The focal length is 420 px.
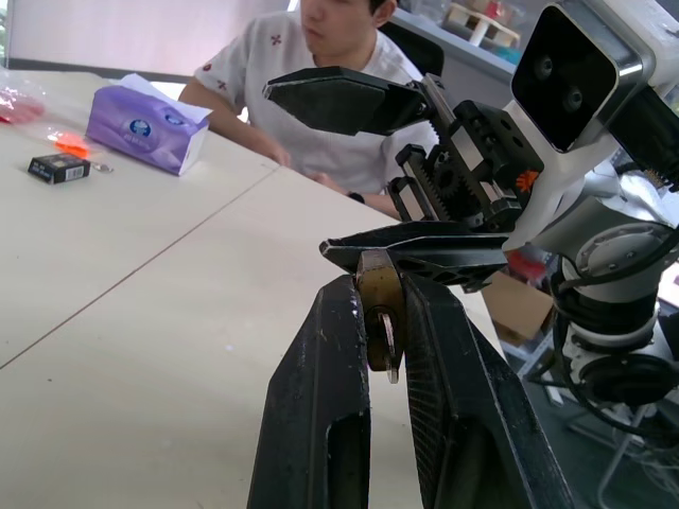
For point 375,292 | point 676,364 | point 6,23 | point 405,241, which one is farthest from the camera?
point 6,23

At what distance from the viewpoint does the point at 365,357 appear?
6.6cm

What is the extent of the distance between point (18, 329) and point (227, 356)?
0.412 feet

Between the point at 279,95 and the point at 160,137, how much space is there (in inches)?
15.23

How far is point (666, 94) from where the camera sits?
0.130 metres

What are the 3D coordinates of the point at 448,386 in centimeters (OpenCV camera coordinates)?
(1.6, 1.9, 6.2)

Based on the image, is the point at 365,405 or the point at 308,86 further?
the point at 308,86

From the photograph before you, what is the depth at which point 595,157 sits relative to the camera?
0.151m

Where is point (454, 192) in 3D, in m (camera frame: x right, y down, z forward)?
(0.049, -0.029, 0.180)

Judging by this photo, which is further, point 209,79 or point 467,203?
point 209,79

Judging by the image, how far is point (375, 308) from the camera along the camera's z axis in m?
0.092

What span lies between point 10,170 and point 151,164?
0.155m

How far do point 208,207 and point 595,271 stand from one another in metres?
0.392

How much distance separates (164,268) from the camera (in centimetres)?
35.2

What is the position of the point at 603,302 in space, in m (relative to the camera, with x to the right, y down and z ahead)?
(0.171, 0.028, 0.268)

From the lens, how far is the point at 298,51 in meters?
0.871

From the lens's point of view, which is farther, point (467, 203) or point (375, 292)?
point (467, 203)

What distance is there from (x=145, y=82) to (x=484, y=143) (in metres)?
0.529

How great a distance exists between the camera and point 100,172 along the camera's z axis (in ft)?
1.449

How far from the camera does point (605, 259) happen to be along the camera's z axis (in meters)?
0.240

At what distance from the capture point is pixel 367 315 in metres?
0.092

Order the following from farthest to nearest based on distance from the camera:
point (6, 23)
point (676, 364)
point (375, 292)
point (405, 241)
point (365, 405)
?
1. point (6, 23)
2. point (676, 364)
3. point (405, 241)
4. point (375, 292)
5. point (365, 405)

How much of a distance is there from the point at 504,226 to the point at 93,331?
0.253 metres
